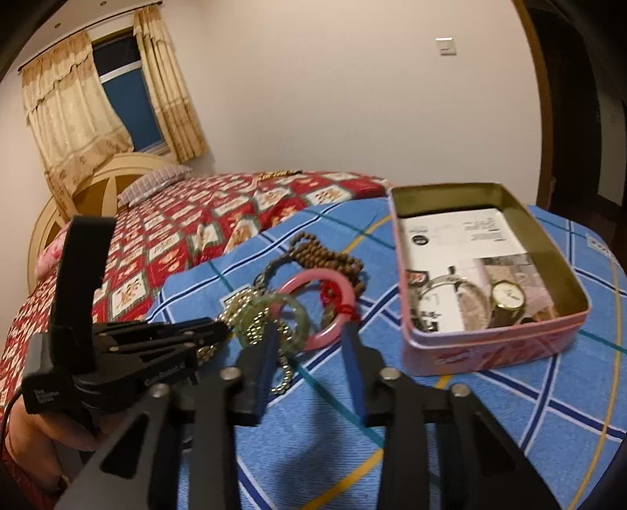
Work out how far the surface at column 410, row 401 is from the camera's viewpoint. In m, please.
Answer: 0.062 meters
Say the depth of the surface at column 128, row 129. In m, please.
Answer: 1.385 meters
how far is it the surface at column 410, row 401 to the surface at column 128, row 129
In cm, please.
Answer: 240.3 centimeters
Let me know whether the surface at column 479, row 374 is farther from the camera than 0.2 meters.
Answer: no
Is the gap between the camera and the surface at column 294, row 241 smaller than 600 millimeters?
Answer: yes
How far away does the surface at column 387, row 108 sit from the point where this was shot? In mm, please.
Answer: 1044 millimeters
